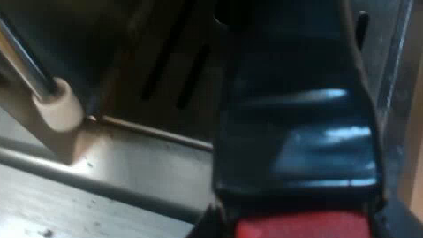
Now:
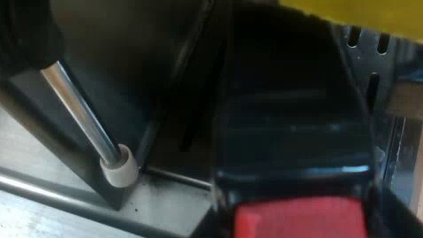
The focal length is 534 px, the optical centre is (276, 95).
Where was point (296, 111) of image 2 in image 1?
moved
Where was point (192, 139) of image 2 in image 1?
[157, 87]
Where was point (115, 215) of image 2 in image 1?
[66, 171]
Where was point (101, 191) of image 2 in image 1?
[45, 140]
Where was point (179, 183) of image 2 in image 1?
[140, 135]
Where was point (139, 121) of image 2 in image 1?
[93, 65]
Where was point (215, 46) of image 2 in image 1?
out of view
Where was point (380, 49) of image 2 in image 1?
out of view
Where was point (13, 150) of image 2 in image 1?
out of view
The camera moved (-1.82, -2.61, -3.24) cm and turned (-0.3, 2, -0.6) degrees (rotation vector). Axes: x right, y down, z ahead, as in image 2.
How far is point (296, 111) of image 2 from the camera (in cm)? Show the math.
Match in image 1: it moved, so can't triangulate
Depth by eye ≈ 8.9 cm
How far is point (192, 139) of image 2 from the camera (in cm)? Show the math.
Match in image 1: (157, 87)
Lens distortion: small
Without the rotation = (157, 87) rotated by (0.3, -2, 0.6) degrees = (137, 83)
Disparity in y = 83 − 139 = -56 px
Pixels from centre = 83 − 95 = -12 px
Depth = (focal length × move down − pixels from centre × move ahead) / disparity = (534 × (-2.61) − (-12) × (-3.24)) / (-56) = (-1393.74 − 38.88) / (-56) = -1432.62 / (-56) = 25.6 cm
